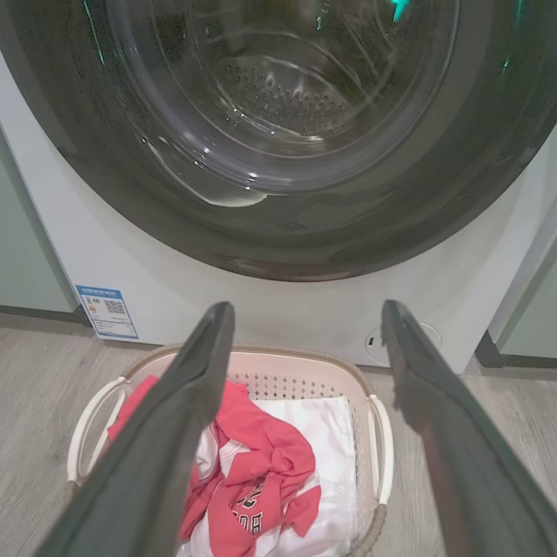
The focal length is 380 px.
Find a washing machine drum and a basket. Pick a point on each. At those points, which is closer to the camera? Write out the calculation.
Washing machine drum: pixel (299, 132), depth: about 40.7 cm
Basket: pixel (281, 374), depth: about 49.6 cm
Depths: 40.7 < 49.6
Closer to the camera: washing machine drum
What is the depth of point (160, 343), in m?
0.62
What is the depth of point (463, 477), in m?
0.06
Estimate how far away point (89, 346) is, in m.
0.65
